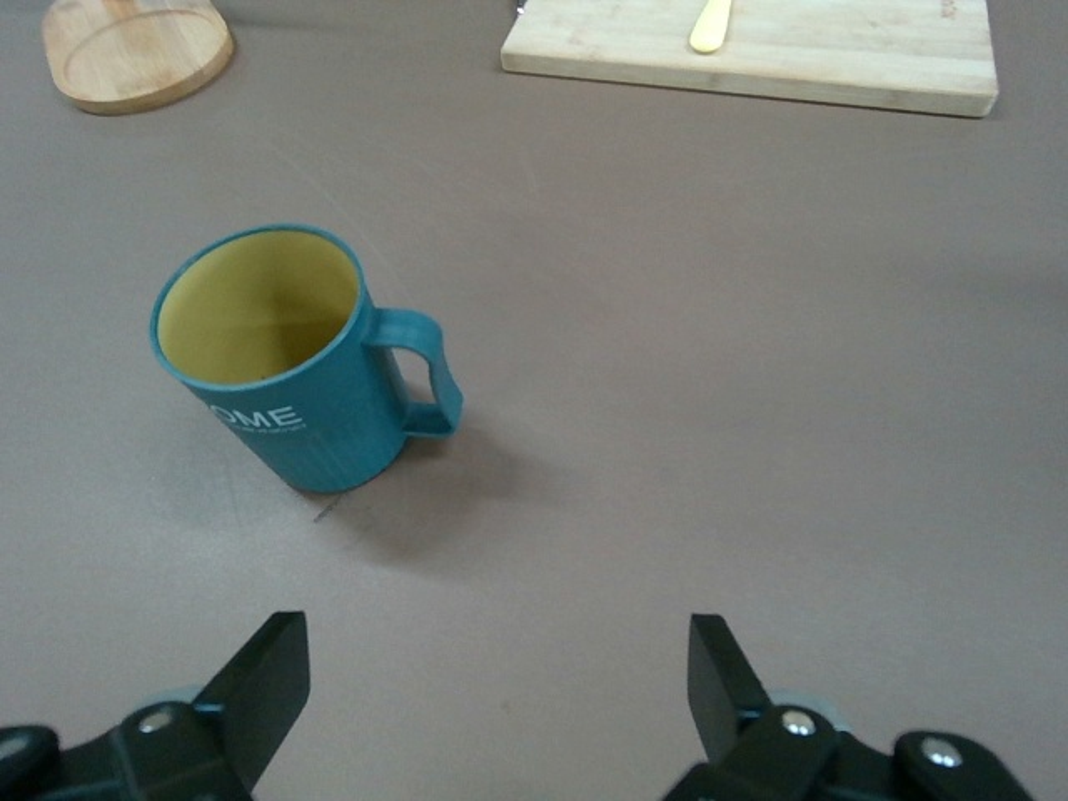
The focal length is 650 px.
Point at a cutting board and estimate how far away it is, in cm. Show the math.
Position in the image: (880, 54)
Edges: (501, 58), (992, 58)
Span in pixels = 992 − 501 = 491 px
True span ≈ 32.8 cm
Distance from the camera = focal length × true span / span in pixels = 650 × 32.8 / 491 = 43.4 cm
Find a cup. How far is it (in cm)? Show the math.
Position in the image: (269, 324)
Edges: (200, 252), (403, 442)
Span in pixels = √((403 − 200)² + (442 − 252)²) = 278 px
True span ≈ 11.8 cm
Distance from the camera = focal length × true span / span in pixels = 650 × 11.8 / 278 = 27.6 cm
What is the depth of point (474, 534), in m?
0.292
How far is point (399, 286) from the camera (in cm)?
37.4
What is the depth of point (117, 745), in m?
0.099
